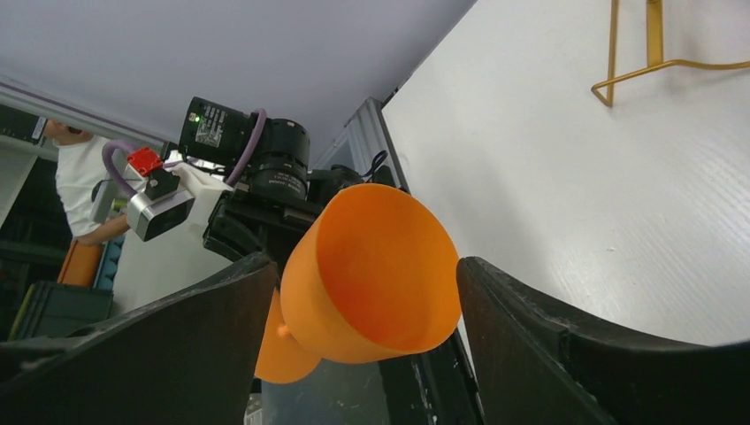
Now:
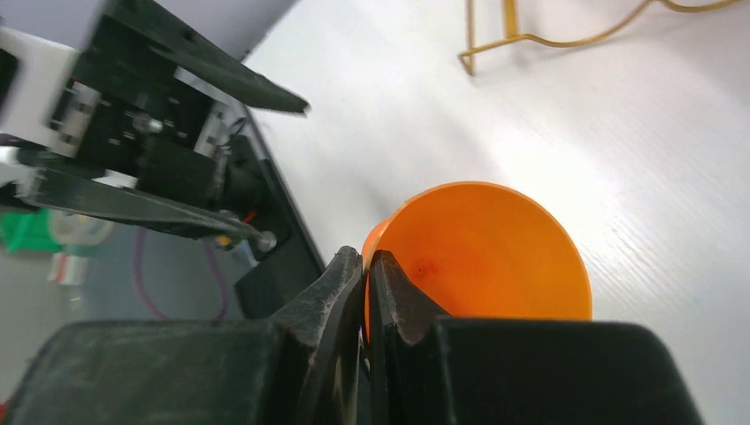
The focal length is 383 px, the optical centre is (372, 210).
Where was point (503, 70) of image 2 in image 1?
[650, 99]
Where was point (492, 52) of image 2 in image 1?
[635, 81]
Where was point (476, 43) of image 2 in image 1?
[616, 73]
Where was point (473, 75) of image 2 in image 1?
[611, 106]
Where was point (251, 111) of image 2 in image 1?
[392, 144]
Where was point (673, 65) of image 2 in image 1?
out of view
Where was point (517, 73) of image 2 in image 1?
[668, 102]
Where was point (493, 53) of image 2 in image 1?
[636, 82]
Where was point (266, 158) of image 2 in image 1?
[401, 185]
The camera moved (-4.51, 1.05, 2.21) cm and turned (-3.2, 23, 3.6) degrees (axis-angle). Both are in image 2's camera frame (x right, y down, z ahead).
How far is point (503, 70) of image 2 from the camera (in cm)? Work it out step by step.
In image 1: (650, 99)
Lens distortion: small
Corrected for the turn = (650, 99) rotated by (3.2, -23, -3.6) degrees = (456, 86)
Parallax in x = 456 − 503 = -47 px
Pixels from centre = 456 − 372 = 84 px
Depth = (focal length × move right − pixels from centre × move ahead) ÷ parallax = (383 × (-4.51) − 84 × 2.21) ÷ (-47) = (-1727.33 − 185.64) ÷ (-47) = -1912.97 ÷ (-47) = 40.7 cm
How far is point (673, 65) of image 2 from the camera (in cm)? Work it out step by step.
In image 1: out of view, so can't triangulate
Depth ≈ 33.8 cm
